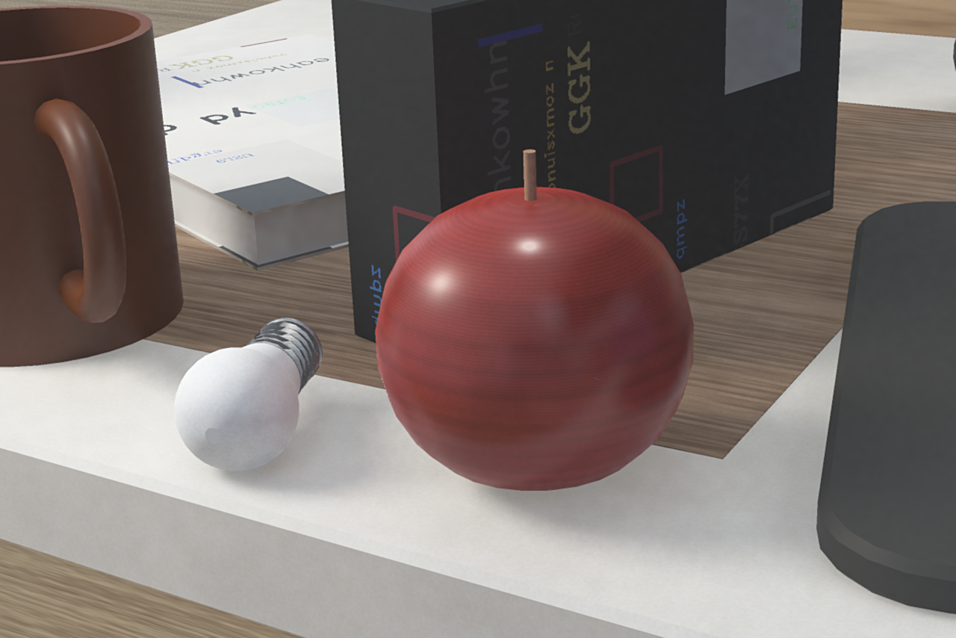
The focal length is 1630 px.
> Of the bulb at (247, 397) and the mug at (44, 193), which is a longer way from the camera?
the mug
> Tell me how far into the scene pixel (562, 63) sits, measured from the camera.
0.411 m
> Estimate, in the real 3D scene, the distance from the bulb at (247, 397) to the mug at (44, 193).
0.096 m
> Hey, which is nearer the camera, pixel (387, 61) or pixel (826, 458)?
pixel (826, 458)
